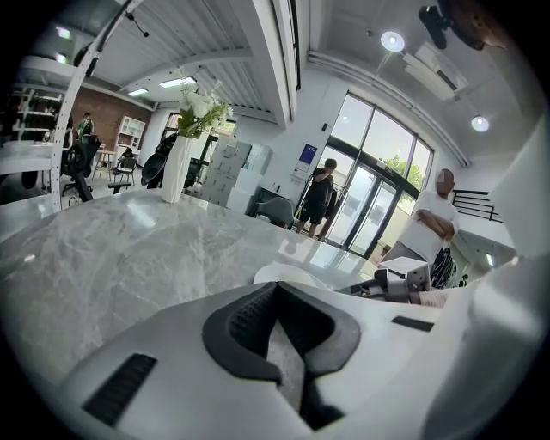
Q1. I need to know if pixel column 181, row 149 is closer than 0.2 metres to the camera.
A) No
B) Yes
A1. A)

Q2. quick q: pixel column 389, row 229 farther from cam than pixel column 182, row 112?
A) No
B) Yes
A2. B)

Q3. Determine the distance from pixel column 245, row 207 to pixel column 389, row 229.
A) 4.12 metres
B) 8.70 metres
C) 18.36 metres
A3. A)

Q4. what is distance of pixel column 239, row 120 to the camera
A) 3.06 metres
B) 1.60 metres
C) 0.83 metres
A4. A)

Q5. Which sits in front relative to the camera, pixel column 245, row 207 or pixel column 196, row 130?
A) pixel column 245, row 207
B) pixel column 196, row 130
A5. B)

